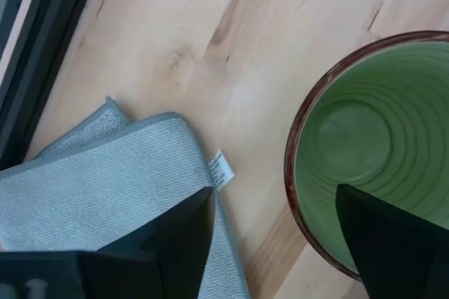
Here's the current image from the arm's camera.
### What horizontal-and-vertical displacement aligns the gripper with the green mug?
The offset is 8.3 cm to the right and 0.9 cm up.

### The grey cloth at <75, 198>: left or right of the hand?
From what I can see, left.

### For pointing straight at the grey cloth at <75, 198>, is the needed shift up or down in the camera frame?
Down.

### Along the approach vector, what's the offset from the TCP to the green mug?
6.2 cm in the pointing direction.

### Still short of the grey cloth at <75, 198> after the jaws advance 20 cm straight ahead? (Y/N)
N

